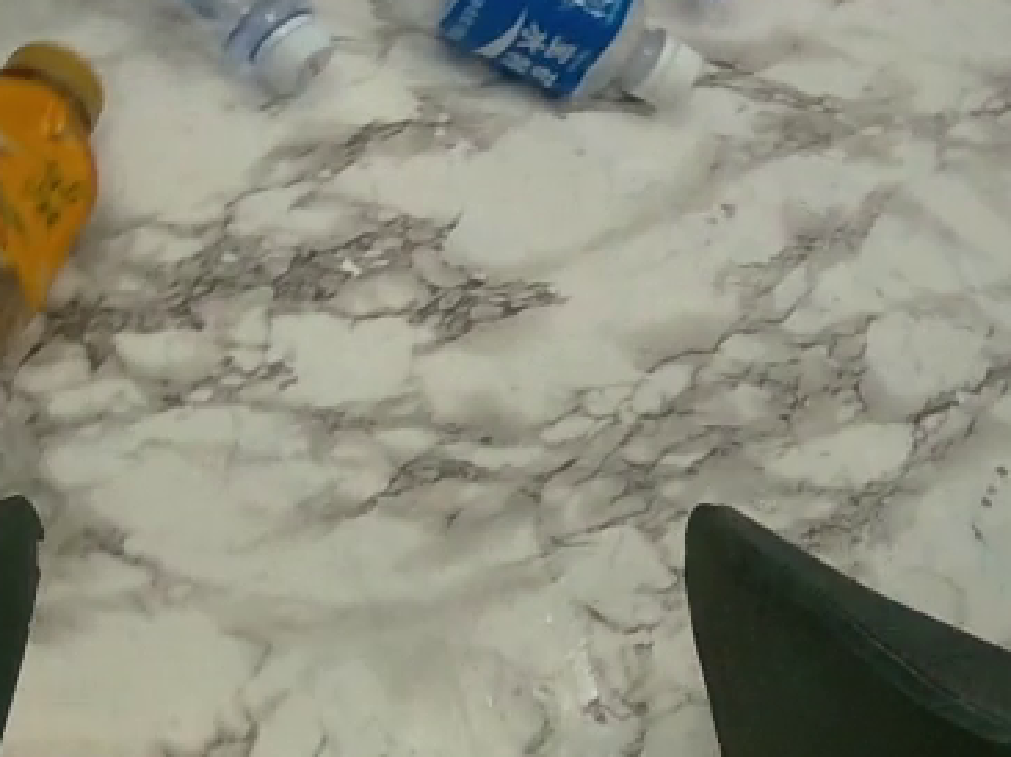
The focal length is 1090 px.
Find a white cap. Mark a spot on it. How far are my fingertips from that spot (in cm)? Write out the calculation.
Where the fingertips would meet: pixel (360, 529), depth ≈ 14.9 cm
White cap: pixel (294, 53), depth ≈ 45.0 cm
Ahead = object depth - fingertip depth = 45.0 - 14.9 = 30.1 cm
Right of the fingertips ≈ -4.1 cm
Down from the fingertips ≈ -16.0 cm
Straight-line distance = sqrt(ahead^2 + right^2 + down^2) = sqrt(30.1^2 + (-4.1)^2 + (-16.0)^2) = 34.3 cm
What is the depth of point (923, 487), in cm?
45.9
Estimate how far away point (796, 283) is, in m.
0.49
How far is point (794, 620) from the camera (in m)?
0.11
